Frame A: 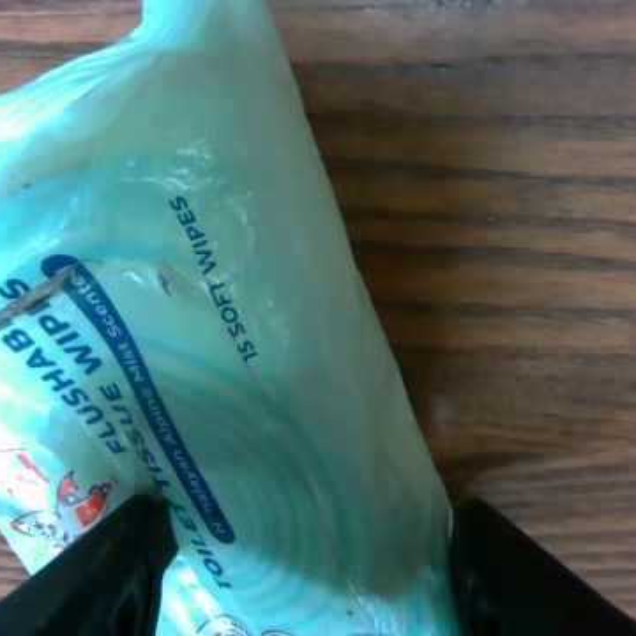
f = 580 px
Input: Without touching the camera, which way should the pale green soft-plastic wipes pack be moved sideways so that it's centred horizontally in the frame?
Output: right
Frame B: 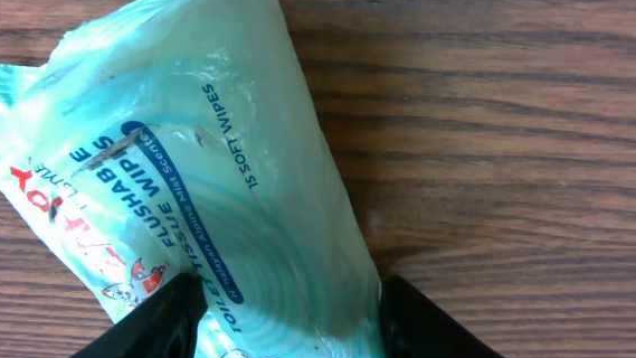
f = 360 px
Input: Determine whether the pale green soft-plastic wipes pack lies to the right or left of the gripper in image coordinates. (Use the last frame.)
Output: left
